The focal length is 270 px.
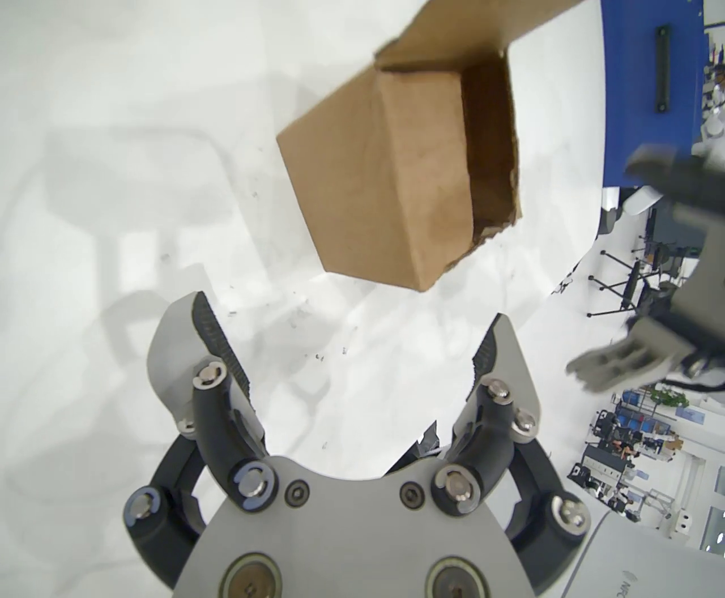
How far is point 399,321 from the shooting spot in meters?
0.224

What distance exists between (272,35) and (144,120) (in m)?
0.077

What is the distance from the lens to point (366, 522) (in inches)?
2.02

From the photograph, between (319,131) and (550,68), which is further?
(550,68)

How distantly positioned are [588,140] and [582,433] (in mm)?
6254

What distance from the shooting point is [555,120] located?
0.320m

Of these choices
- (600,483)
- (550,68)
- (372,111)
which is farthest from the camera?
(600,483)

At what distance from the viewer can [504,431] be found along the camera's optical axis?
0.070 metres

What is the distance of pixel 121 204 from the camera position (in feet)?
0.354

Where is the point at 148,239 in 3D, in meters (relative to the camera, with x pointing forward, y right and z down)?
(0.116, -0.090, -0.029)

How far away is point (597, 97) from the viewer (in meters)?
0.394

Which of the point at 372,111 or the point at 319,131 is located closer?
the point at 372,111

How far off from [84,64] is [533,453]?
205 mm

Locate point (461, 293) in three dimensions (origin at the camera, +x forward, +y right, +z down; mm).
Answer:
(270, 108, -13)

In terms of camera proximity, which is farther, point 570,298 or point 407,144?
point 570,298

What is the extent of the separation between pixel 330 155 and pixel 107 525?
0.215 meters

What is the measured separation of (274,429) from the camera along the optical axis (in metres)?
0.176

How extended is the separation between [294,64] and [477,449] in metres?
0.187

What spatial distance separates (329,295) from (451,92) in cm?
12.1

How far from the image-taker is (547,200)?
0.348 meters

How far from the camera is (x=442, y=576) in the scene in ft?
0.146

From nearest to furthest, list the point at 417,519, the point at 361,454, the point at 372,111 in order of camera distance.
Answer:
the point at 417,519
the point at 372,111
the point at 361,454

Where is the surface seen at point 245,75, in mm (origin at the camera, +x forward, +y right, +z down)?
(124, -52, -111)
